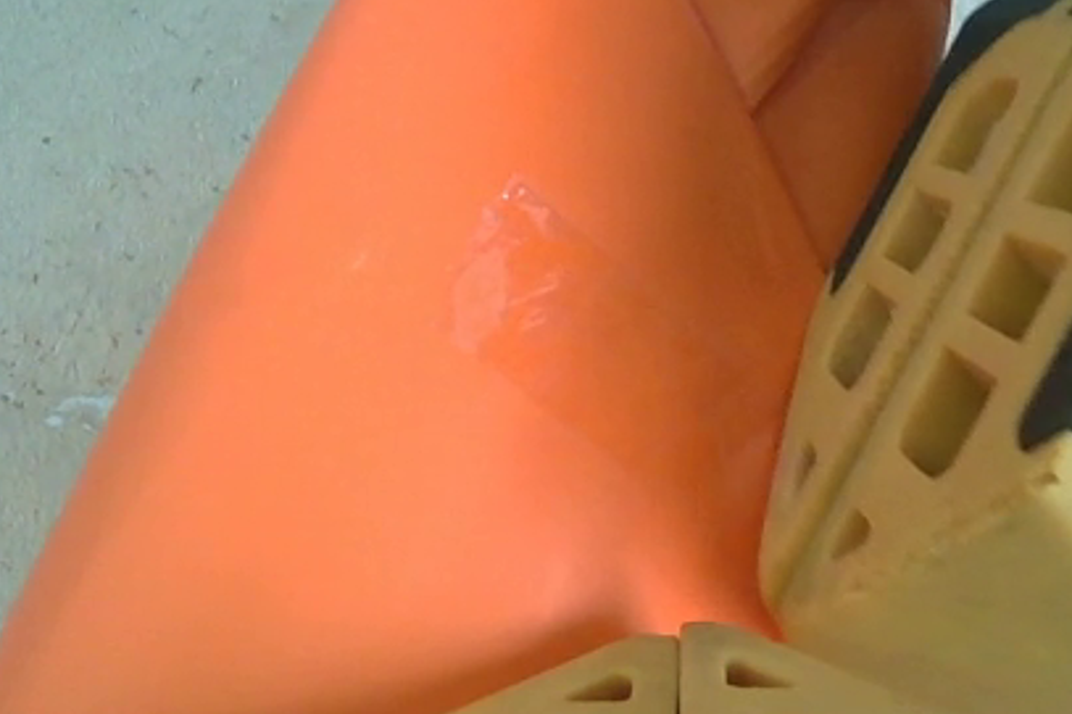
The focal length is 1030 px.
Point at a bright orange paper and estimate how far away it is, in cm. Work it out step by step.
Position in the image: (441, 438)
Edge pixels: (168, 310), (760, 611)
Apparent span = √((760 − 168)² + (611 − 310)²) = 664 px
Physical span ≈ 6.3 cm
Distance from the camera = focal length × physical span ÷ apparent span = 1030 × 6.3 ÷ 664 = 9.8 cm
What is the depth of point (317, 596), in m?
0.085
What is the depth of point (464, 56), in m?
0.102
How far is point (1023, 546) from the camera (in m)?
0.074
